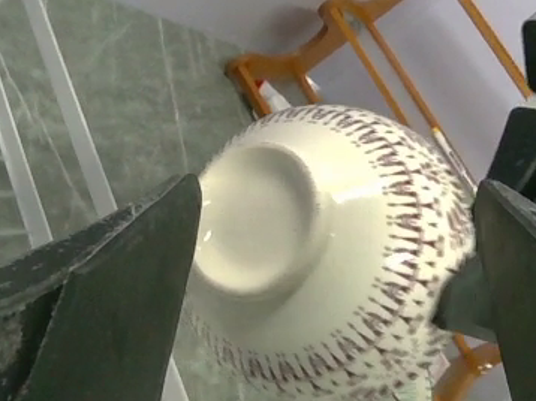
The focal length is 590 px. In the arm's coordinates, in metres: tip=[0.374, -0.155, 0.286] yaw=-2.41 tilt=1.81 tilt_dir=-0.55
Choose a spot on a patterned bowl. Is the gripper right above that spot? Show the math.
Patterned bowl: pixel (336, 232)
Spot straight below the gripper: (212, 286)
Error right in the image ≈ 0.017 m
Error up in the image ≈ 0.014 m
Image right, in the arm's axes = (cos(yaw), sin(yaw)) = (cos(-2.41), sin(-2.41)) = (-0.744, -0.668)
Image up, in the arm's axes = (-sin(yaw), cos(yaw)) = (0.668, -0.744)
Move = error right * image right + error up * image up = 0.017 * (-0.744, -0.668) + 0.014 * (0.668, -0.744) = (-0.003, -0.022) m
Target = tip + move = (0.374, -0.155) + (-0.003, -0.022) = (0.371, -0.177) m
Length of the move = sqrt((-0.003)^2 + (-0.022)^2) = 0.022 m
Lined up (within 0.02 m)? 0.022 >= 0.02, so no
